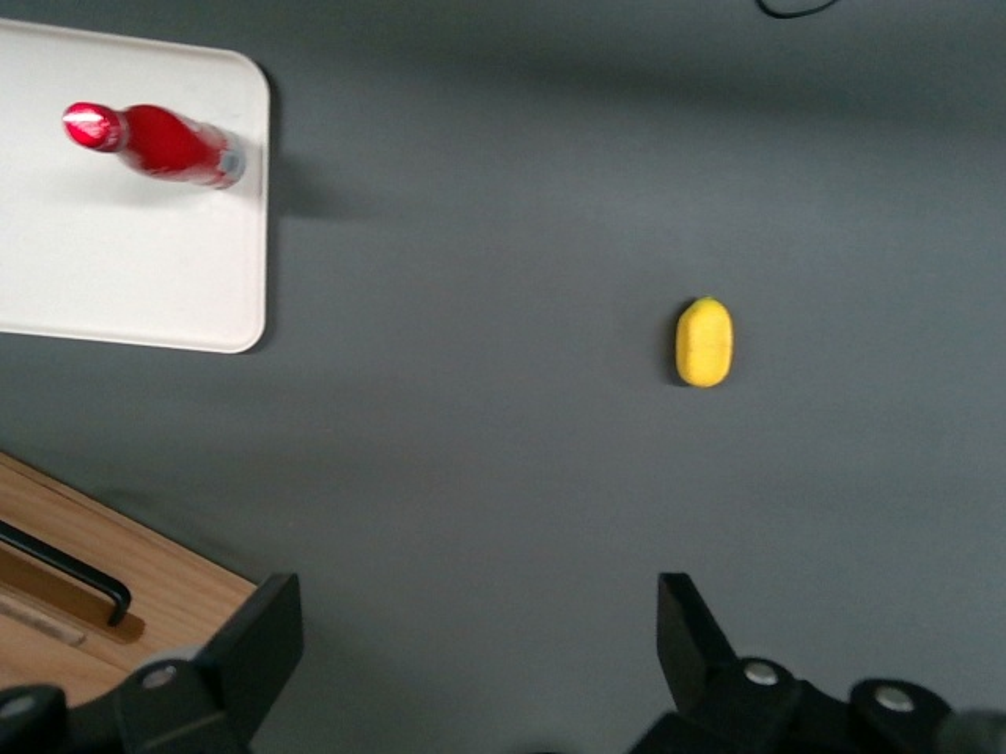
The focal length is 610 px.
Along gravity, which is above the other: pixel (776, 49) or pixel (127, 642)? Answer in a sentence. It's pixel (127, 642).
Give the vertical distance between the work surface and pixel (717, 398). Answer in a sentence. It's 0.0 cm up.
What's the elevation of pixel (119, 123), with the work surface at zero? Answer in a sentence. Its height is 16.6 cm.
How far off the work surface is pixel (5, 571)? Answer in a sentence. It's 13.4 cm up.
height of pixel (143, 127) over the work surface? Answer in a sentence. It's 14.5 cm up.
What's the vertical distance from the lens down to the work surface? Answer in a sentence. The camera is at 59.1 cm.
